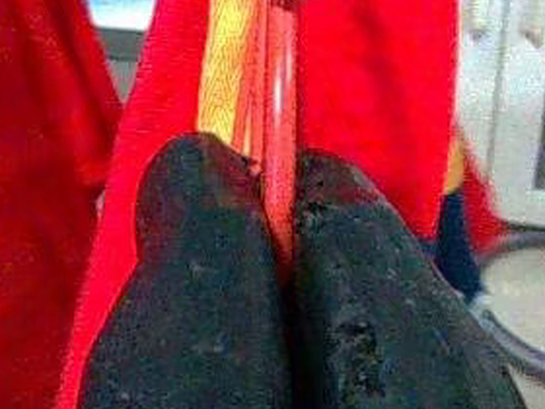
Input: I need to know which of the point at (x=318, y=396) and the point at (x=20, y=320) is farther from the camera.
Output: the point at (x=20, y=320)
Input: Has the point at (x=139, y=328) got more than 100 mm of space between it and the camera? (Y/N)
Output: N
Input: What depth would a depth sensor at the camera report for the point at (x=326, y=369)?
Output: 65 mm
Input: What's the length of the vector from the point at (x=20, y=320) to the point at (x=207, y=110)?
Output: 478 mm
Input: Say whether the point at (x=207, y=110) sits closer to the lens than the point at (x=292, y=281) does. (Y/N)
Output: N
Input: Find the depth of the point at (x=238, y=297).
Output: 67 mm
